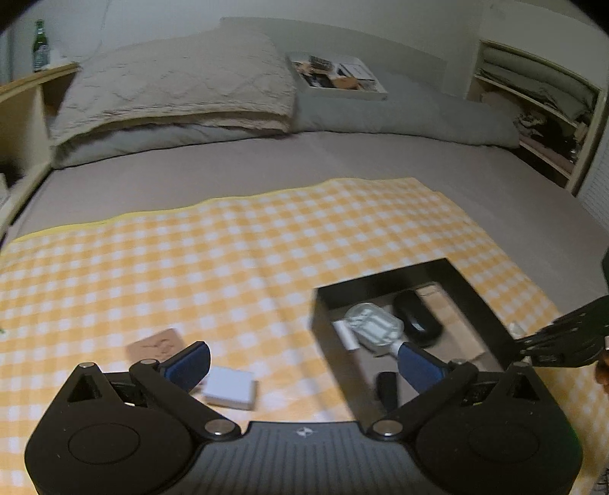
How much distance separates the camera from the grey sheet at column 267, row 168?
~0.633 meters.
Determine the distance from the spot at column 289, row 276 to the grey sheet at column 267, row 168.
~0.353 meters.
How far back from the lens is the quilted beige pillow at column 171, row 91?
~0.567 meters.
How far into the scene is the spot at column 289, row 276, counting from the camera?
~0.400 meters.
If I'm looking through this camera, how far away is the spot at column 221, row 231?
~0.444 meters.
